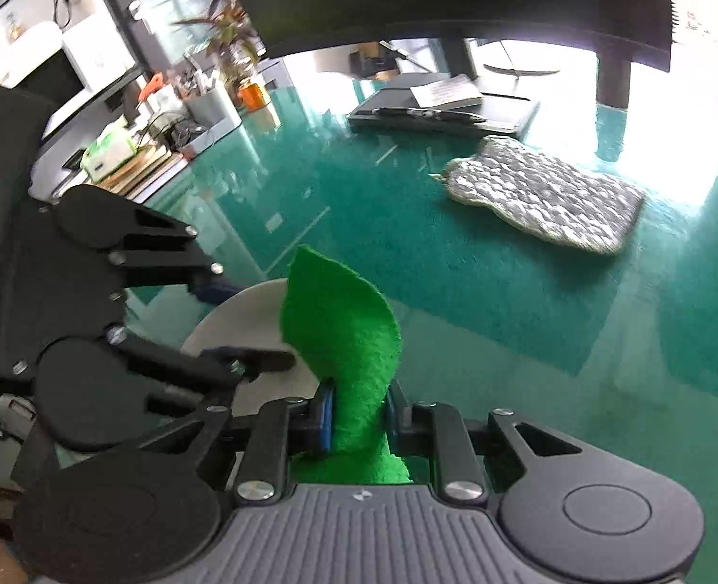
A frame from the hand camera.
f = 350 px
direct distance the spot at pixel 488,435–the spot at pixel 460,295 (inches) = 5.6
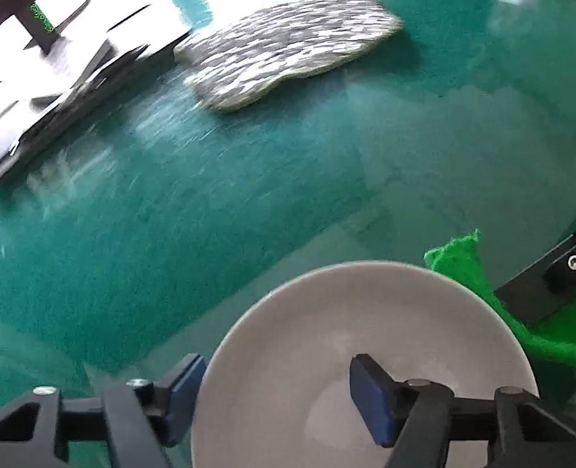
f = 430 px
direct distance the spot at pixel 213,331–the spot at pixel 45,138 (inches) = 9.2
